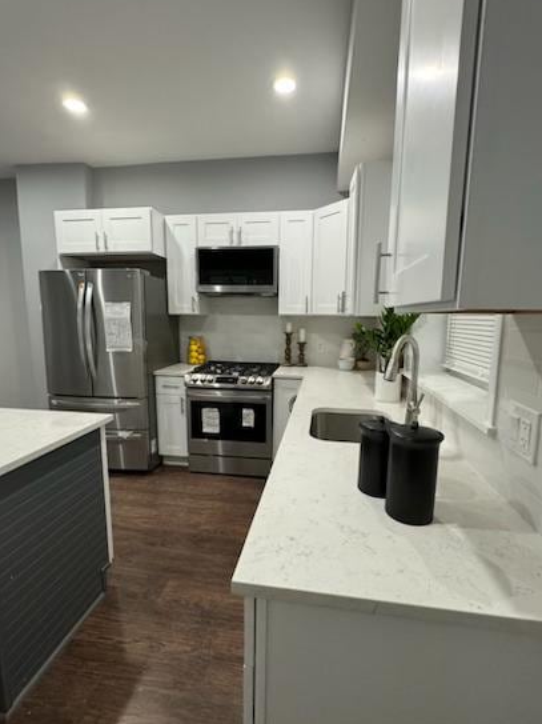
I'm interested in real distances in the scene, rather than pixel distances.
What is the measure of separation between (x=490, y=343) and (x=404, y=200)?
0.81m

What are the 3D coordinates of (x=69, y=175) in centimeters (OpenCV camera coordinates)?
(-193, -179, 342)

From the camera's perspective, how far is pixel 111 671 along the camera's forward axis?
1409 mm

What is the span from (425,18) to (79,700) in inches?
87.7

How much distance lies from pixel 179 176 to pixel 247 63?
5.13 ft

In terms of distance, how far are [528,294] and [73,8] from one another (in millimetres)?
2357

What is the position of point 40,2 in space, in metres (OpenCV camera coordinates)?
(-1.07, -1.66, 1.66)

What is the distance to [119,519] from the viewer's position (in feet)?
8.06

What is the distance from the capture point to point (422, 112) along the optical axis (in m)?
0.65

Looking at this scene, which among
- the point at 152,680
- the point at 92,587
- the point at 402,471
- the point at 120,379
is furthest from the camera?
the point at 120,379

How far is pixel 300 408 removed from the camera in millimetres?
1949

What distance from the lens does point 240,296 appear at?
3418 millimetres

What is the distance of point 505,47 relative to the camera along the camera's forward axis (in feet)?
1.47

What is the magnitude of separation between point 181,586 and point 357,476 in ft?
4.36

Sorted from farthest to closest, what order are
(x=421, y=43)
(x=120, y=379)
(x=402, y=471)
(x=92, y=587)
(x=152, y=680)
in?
(x=120, y=379)
(x=92, y=587)
(x=152, y=680)
(x=402, y=471)
(x=421, y=43)

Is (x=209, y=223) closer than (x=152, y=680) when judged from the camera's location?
No

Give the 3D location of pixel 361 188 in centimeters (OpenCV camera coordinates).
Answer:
(57, -108, 219)

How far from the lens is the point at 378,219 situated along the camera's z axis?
87.0 inches

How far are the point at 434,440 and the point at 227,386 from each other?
2260mm

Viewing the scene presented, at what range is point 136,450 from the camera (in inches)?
121

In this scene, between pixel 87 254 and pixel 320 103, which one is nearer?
pixel 320 103

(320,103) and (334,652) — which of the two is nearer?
(334,652)

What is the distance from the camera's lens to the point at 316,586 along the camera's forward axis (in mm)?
667
